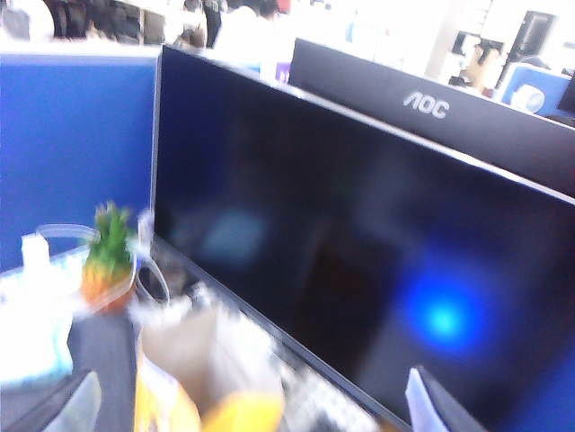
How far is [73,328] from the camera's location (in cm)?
74.2

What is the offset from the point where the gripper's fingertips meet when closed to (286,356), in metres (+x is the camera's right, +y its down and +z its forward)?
(-0.003, 0.225, 0.661)

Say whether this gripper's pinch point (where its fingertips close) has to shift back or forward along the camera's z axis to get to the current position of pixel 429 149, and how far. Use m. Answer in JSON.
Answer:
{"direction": "forward", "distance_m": 0.324}

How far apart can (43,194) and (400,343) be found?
72.1cm

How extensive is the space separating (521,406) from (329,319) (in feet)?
0.783

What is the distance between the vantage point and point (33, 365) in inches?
24.79

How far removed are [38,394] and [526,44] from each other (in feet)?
10.932

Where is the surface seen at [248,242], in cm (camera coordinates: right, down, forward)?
(-6.7, 4.2, 61.9)

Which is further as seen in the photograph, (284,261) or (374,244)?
(284,261)

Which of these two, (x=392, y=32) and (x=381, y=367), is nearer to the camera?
(x=381, y=367)

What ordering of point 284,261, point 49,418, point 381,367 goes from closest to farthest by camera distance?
point 49,418
point 381,367
point 284,261

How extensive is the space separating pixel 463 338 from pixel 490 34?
3.566 meters

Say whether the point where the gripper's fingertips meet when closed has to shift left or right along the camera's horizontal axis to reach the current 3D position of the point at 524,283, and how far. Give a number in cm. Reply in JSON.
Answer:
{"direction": "right", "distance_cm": 23.4}

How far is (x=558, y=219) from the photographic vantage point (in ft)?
1.206

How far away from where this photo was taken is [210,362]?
0.552 m

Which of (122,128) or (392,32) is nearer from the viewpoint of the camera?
(122,128)

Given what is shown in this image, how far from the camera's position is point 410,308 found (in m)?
0.482

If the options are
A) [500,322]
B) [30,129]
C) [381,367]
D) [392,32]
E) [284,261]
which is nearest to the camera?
[500,322]

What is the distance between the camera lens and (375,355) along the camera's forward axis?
531 millimetres

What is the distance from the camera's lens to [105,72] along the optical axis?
805 mm

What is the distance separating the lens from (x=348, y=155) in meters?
0.476

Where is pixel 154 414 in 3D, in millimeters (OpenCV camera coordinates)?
(-153, 222, 457)

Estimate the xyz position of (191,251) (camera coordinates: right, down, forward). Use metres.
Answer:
(-0.176, 0.064, 0.713)

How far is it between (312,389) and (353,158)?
1.432 feet

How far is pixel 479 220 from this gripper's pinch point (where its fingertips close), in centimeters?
36.9

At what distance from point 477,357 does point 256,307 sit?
0.328 metres

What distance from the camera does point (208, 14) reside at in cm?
355.9
